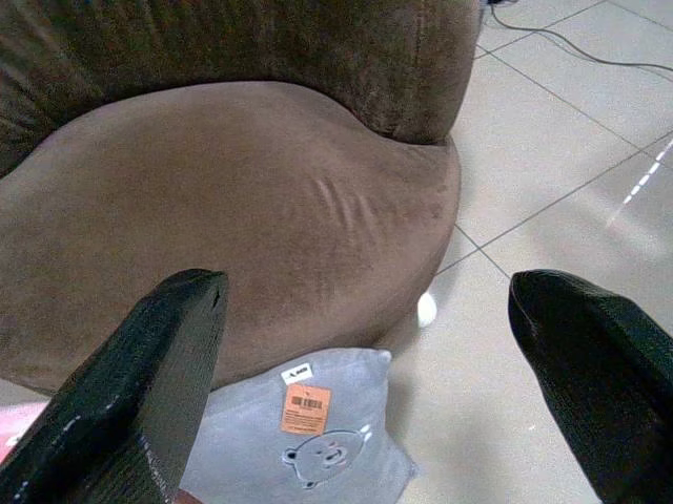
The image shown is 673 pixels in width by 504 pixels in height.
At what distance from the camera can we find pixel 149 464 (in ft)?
0.21

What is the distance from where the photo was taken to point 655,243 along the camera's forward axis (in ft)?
3.07

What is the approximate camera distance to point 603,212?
3.254 feet

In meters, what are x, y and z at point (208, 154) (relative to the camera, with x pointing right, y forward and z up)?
(-0.173, 0.601, 0.132)

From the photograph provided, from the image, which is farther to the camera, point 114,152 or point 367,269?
point 114,152

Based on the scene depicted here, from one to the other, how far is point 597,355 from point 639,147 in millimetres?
1312

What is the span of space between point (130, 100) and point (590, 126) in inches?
45.00

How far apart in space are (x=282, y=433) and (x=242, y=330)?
0.381 feet

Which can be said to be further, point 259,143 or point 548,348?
point 259,143

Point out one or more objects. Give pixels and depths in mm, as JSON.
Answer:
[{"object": "grey pillow", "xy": [305, 441], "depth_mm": 424}]

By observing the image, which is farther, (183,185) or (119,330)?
(183,185)

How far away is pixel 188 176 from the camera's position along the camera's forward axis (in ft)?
1.88

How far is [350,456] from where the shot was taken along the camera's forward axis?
0.45m

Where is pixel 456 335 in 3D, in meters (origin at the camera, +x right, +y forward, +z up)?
(0.250, 0.847, -0.175)

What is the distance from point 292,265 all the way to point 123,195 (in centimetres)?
25.1

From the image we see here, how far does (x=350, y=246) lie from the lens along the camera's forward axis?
1.702 feet

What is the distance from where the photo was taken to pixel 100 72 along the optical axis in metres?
0.70

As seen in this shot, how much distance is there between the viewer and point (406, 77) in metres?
0.55
